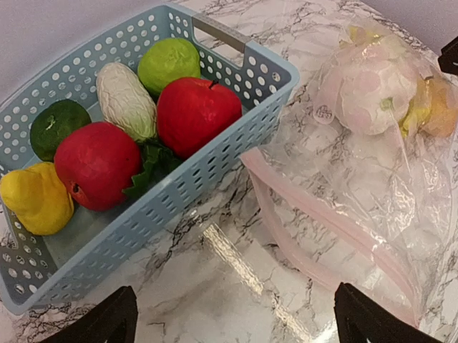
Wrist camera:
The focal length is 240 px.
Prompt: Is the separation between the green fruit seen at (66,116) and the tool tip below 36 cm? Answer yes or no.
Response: Yes.

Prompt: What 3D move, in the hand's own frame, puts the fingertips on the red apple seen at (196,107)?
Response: 2.9 cm to the left / 6.2 cm up / 11.9 cm forward.

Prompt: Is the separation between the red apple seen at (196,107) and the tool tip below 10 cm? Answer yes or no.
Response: No.

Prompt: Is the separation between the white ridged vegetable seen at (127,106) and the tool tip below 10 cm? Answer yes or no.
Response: No.

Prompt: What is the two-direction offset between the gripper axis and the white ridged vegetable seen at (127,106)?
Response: 10.0 cm to the left / 6.3 cm up.

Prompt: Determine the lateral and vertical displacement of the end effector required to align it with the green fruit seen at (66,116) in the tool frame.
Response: 17.2 cm to the left / 6.1 cm up.

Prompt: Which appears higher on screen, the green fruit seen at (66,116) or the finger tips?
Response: The green fruit seen at (66,116).

